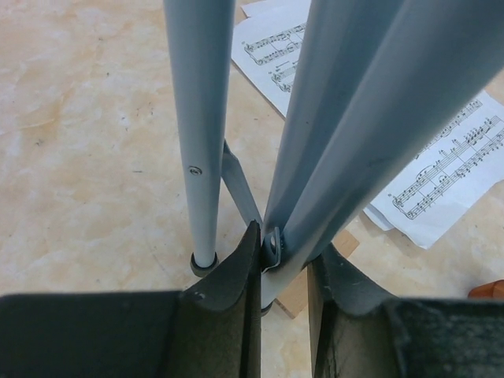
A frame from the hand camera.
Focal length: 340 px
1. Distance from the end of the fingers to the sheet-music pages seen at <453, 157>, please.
about 9.6 inches
